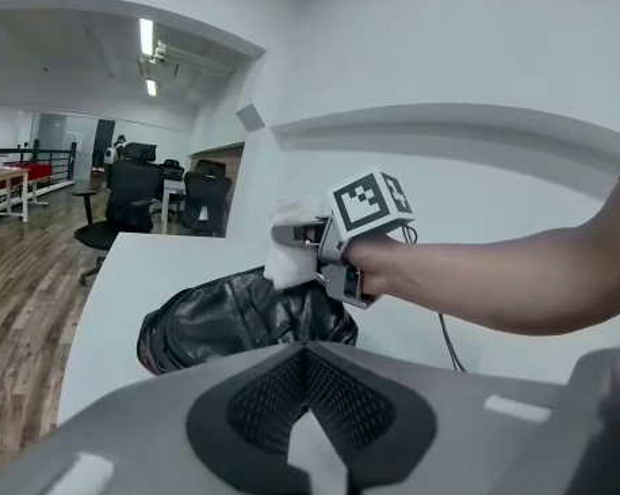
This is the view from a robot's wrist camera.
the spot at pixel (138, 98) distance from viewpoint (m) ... 3.522
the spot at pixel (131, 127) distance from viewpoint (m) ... 3.750
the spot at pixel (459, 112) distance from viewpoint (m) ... 0.562
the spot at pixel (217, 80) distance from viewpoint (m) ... 3.421
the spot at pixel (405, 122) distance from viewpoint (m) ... 0.800
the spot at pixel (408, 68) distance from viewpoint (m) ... 0.632
